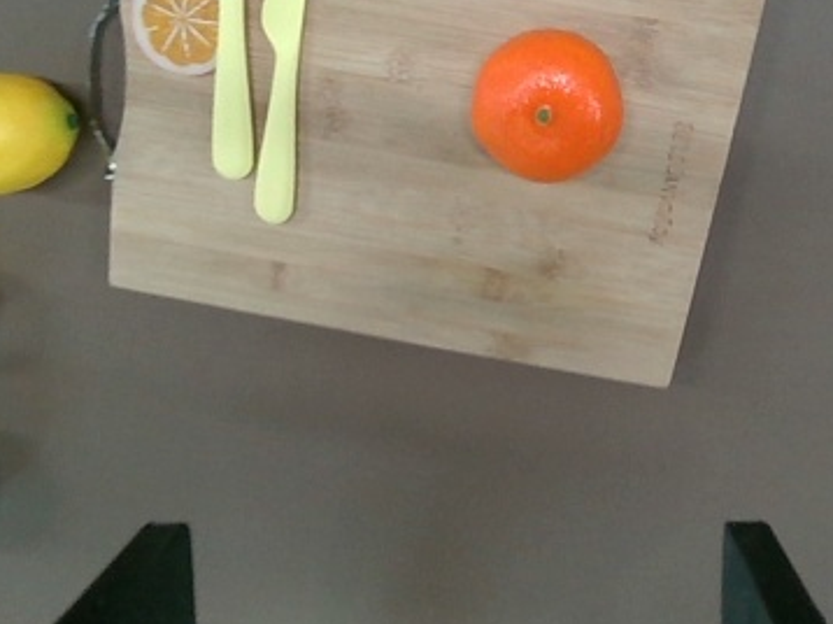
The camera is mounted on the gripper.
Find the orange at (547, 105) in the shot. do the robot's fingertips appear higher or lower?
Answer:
Lower.
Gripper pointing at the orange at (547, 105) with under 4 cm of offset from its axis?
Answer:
No.
